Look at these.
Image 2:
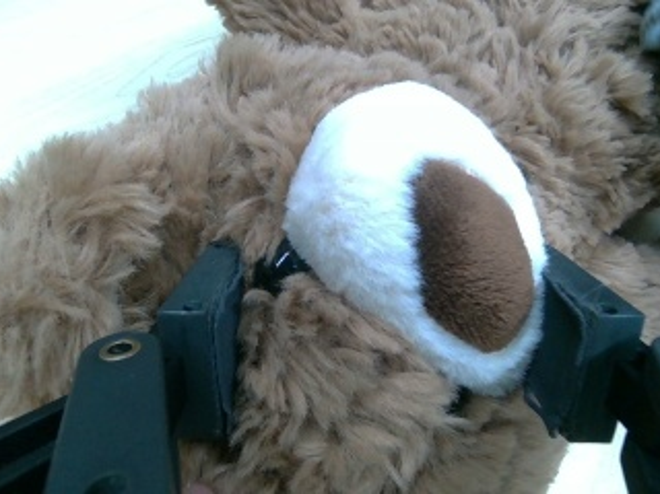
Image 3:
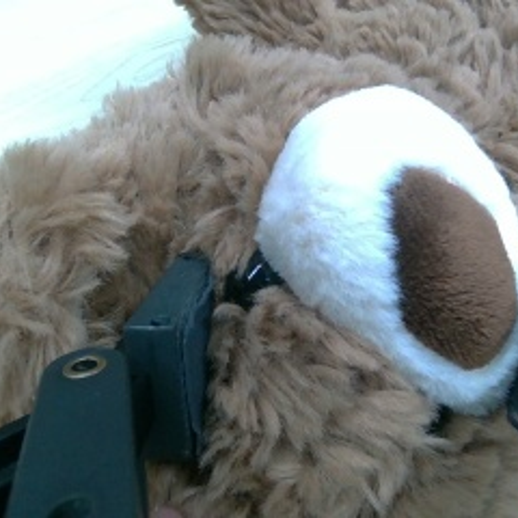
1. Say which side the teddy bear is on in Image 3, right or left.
Left.
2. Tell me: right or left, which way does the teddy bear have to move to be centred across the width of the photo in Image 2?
Right.
